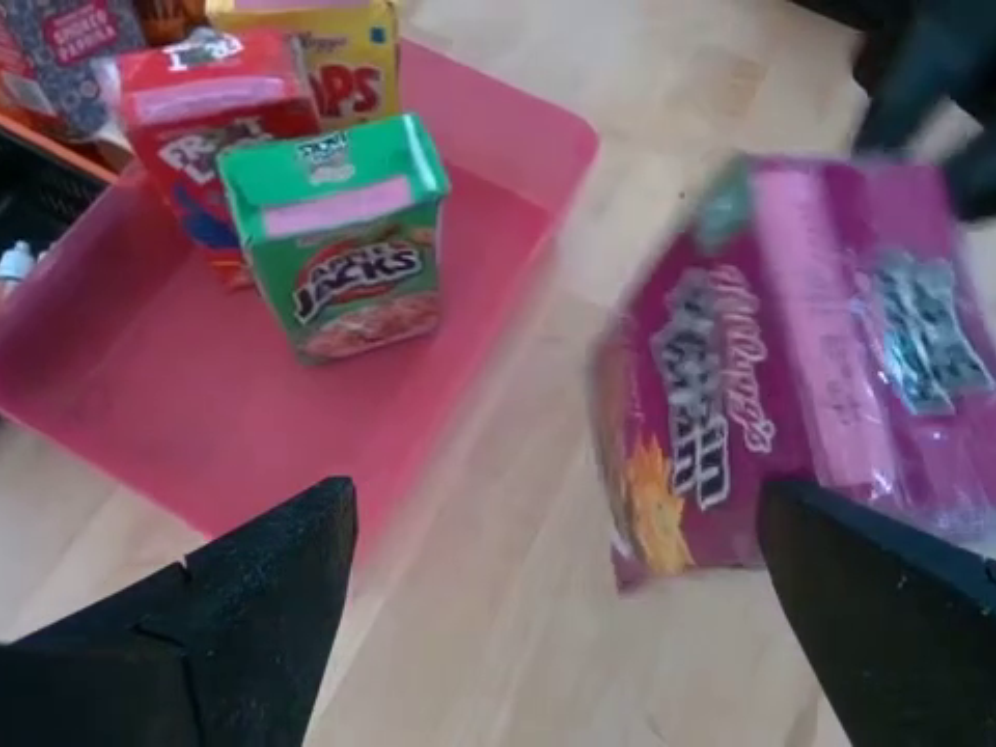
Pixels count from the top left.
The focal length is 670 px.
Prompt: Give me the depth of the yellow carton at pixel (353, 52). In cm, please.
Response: It's roughly 29.4cm from the lens.

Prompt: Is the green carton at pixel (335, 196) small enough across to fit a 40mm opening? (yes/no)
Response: no

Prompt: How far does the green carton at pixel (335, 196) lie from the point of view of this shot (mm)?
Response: Roughly 242mm from the viewpoint.

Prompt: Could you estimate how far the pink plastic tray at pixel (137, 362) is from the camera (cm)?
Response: It's 34.1cm away.

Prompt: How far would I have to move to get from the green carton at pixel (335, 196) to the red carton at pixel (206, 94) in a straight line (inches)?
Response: Approximately 2.5in.

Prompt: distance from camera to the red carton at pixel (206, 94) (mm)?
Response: Somewhere near 248mm.

